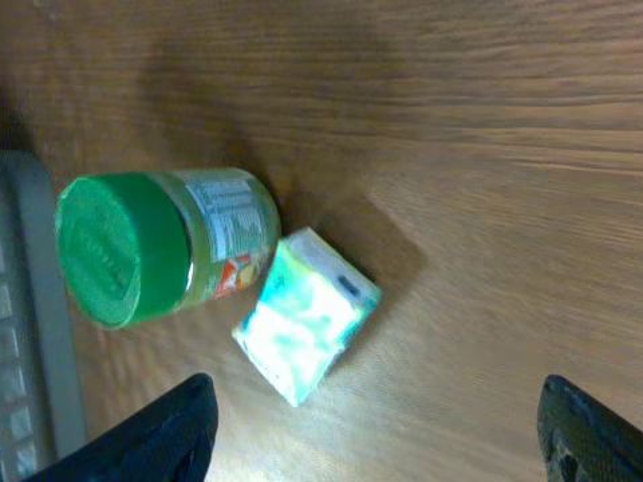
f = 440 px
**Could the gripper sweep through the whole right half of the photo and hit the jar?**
no

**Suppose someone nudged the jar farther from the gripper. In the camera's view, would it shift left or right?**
left

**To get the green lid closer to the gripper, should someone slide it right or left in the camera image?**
right

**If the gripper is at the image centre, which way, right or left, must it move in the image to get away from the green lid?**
right

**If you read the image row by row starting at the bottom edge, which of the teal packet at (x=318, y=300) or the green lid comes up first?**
the teal packet

